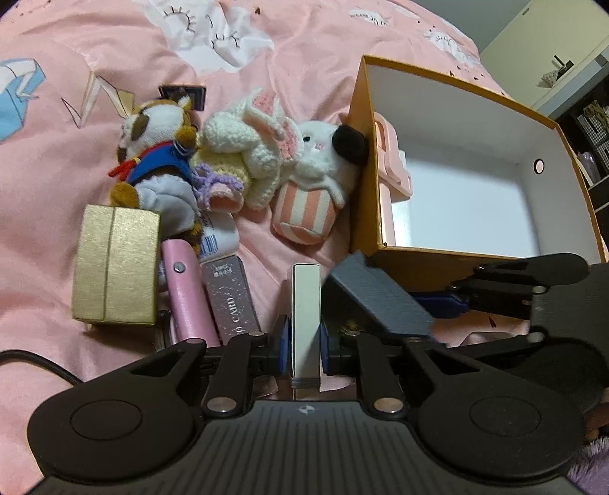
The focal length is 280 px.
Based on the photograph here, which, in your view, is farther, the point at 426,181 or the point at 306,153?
the point at 426,181

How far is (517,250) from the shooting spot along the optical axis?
0.311 metres

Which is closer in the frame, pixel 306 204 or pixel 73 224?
pixel 73 224

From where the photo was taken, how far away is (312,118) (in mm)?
307

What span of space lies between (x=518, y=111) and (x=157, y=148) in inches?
15.95

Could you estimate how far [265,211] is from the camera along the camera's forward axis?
250 millimetres

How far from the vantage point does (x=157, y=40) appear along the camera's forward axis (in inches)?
8.51

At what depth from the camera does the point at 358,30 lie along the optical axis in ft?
1.150

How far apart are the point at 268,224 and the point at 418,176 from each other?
0.666ft

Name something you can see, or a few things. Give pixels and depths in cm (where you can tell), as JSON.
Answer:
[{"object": "plush toys", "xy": [244, 160], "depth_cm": 20.1}, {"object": "slim white box", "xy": [305, 312], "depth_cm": 14.4}, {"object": "orange box", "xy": [385, 263], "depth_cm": 19.6}, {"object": "bed", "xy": [57, 114]}]

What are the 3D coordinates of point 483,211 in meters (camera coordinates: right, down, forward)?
(0.239, -0.058, 0.325)

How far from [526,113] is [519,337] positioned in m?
0.336

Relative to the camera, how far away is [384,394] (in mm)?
63

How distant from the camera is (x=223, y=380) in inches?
2.75

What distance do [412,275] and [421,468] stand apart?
7.18 inches

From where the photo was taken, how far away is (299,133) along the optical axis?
230mm

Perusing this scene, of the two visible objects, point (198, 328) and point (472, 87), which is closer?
point (198, 328)

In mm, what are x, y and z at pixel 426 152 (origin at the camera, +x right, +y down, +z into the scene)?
(164, -139, 342)
